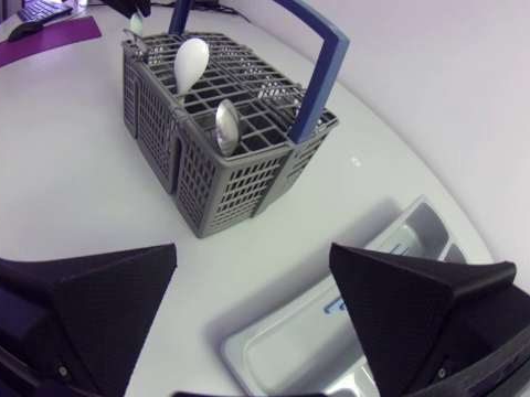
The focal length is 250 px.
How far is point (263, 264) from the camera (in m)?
0.250
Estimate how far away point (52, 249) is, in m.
0.179
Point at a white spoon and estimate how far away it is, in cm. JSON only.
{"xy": [189, 55], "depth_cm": 16.9}
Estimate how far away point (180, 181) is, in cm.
21.9
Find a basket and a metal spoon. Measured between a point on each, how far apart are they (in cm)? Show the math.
Basket: at (211, 165), depth ≈ 17.3 cm
Metal spoon: at (225, 125), depth ≈ 14.3 cm
Gap across the image ≈ 2.5 cm
Depth gap = 17.3 − 14.3 = 3.0 cm
Total distance = √(gap across the image² + depth gap²) = √(2.5² + 3.0²) = 3.9 cm
